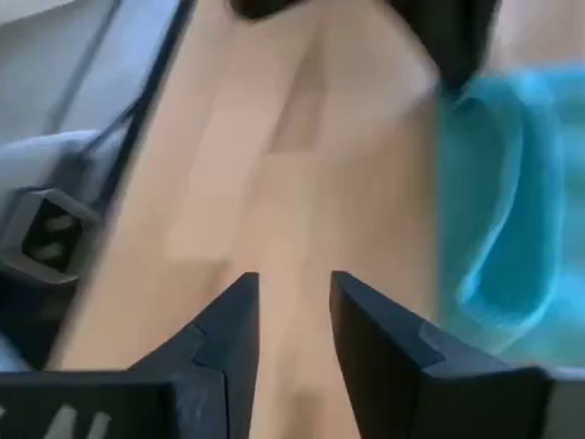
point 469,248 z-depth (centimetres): 17
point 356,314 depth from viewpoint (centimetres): 8
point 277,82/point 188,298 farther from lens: point 277,82
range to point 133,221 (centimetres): 24
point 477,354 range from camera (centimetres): 7
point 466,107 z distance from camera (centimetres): 20
